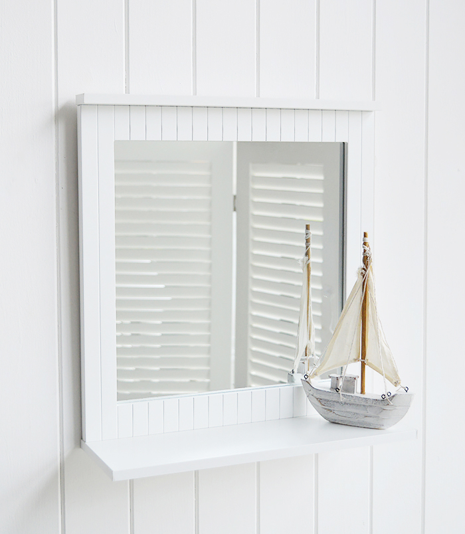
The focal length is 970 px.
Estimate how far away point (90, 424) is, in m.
1.336
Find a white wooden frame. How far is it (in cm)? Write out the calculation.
Location: (103, 238)
Edge pixels: (106, 438), (252, 100)
Size in the image = sqrt((252 - 106)^2 + (438 - 100)^2) = 368 px
Actual size: about 51.6 cm
Depth = focal length * actual size / size in the image = 970 * 51.6 / 368 = 136.0 cm
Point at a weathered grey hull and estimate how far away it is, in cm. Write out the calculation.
Location: (359, 406)
Edge pixels: (308, 398), (406, 412)
Size in the image = sqrt((406 - 308)^2 + (412 - 398)^2) = 99 px
Actual size: about 14.3 cm
Depth = focal length * actual size / size in the image = 970 * 14.3 / 99 = 140.1 cm
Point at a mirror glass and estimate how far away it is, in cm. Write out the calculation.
Location: (222, 260)
Edge pixels: (152, 396), (281, 143)
Size in the image = sqrt((281 - 152)^2 + (396 - 143)^2) = 284 px
Actual size: about 41.2 cm
Depth = focal length * actual size / size in the image = 970 * 41.2 / 284 = 140.7 cm
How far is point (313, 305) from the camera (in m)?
1.457
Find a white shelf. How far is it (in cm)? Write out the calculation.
Location: (232, 445)
Edge pixels: (94, 458), (413, 429)
Size in the image = sqrt((413 - 94)^2 + (458 - 429)^2) = 320 px
Actual size: about 44.2 cm
Depth = focal length * actual size / size in the image = 970 * 44.2 / 320 = 134.0 cm
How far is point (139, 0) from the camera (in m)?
1.356
